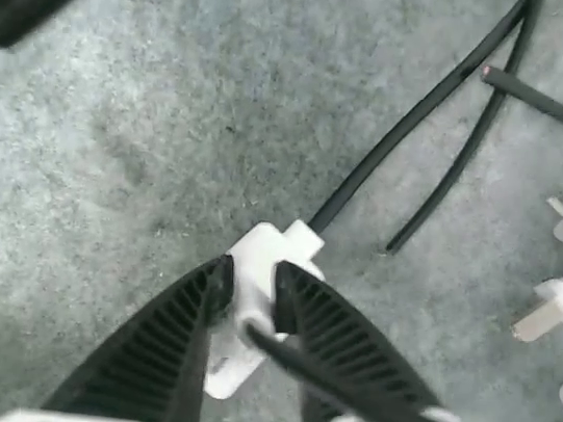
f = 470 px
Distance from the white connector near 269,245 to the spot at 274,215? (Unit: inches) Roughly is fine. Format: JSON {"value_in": 1}
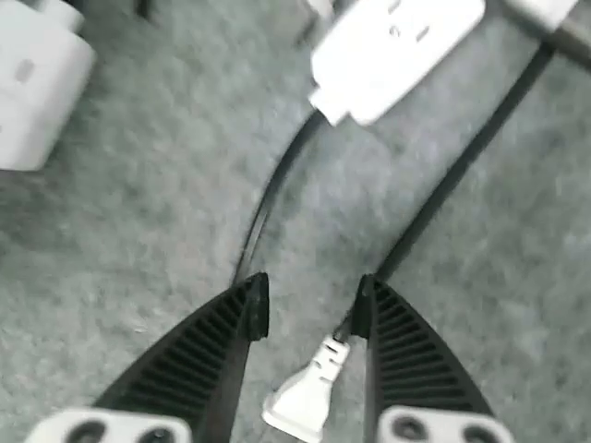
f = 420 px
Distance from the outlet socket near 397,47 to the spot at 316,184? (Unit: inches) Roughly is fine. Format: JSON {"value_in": 2}
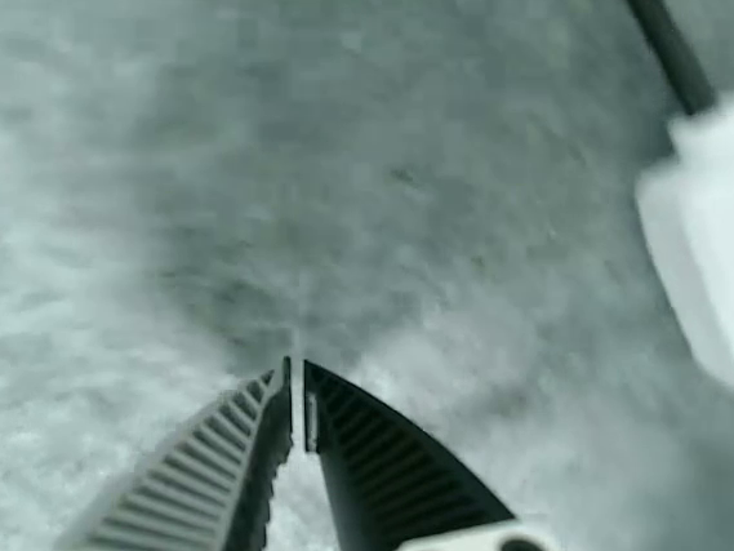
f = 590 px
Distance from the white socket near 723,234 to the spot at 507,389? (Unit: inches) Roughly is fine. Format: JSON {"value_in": 2}
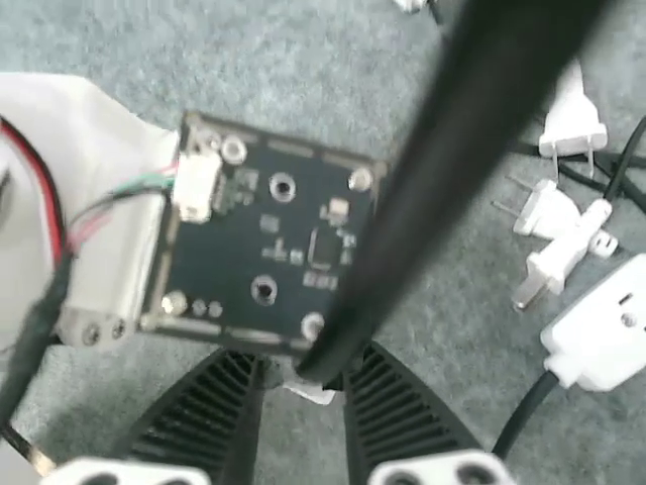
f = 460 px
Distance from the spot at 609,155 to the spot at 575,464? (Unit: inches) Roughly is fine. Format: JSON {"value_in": 5}
